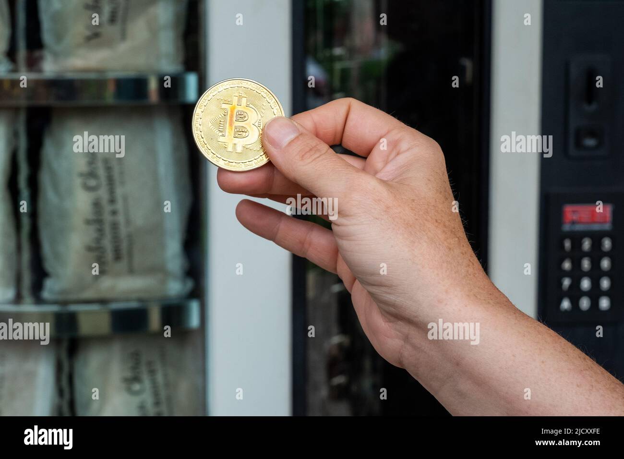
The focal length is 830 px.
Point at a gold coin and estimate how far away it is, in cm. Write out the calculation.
Location: (234, 123)
Edge pixels: (221, 166), (247, 79)
Span in the image = sqrt((247 - 221)^2 + (166 - 79)^2) = 91 px
True span ≈ 3.9 cm
Depth = focal length * true span / span in the image = 830 * 3.9 / 91 = 35.6 cm
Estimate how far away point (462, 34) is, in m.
0.418
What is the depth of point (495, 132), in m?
0.404
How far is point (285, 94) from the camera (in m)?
0.396
